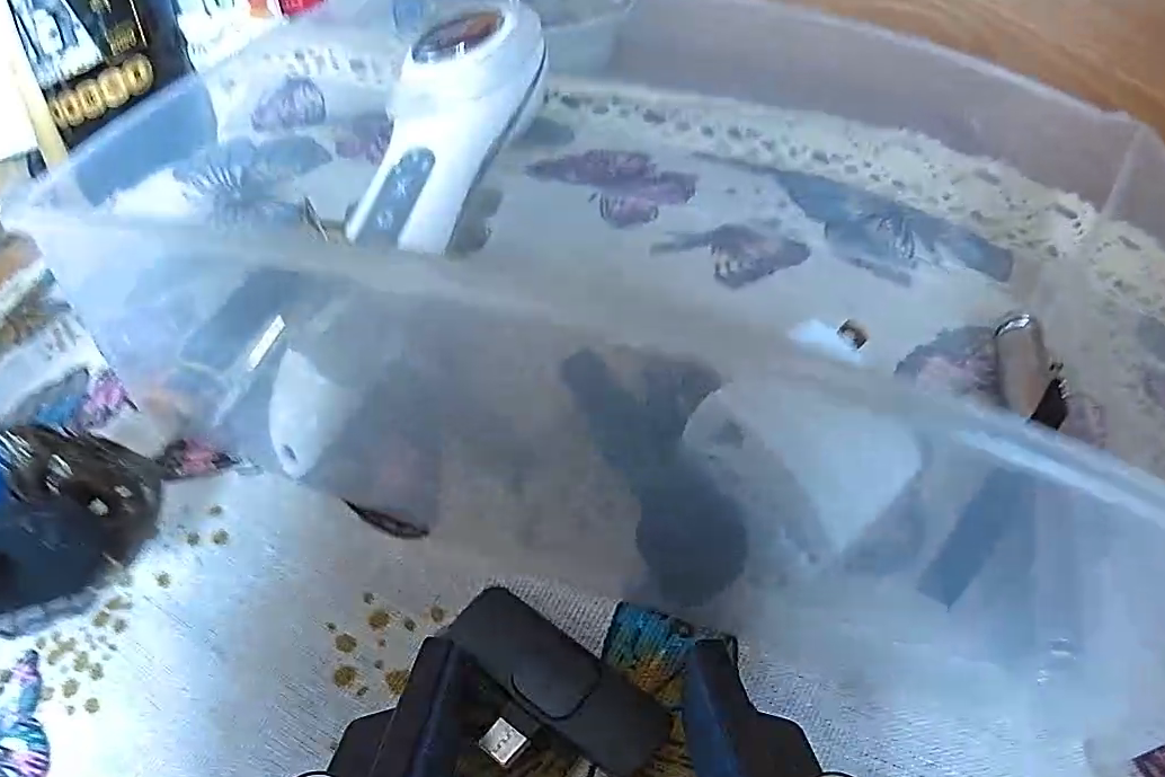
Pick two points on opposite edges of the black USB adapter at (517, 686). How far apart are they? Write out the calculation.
Real size: about 4.0 cm
Endpoints: (445, 633), (636, 772)
Apparent size = sqrt((636 - 445)^2 + (772 - 633)^2) = 236 px
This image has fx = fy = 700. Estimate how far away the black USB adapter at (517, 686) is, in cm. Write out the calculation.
Depth = focal length * real size / apparent size = 700 * 4.0 / 236 = 11.9 cm
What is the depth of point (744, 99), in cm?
21.4
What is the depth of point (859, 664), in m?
0.12
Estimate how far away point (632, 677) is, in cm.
12.5
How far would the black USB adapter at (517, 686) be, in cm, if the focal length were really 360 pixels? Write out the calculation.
Depth = focal length * real size / apparent size = 360 * 4.0 / 236 = 6.1 cm
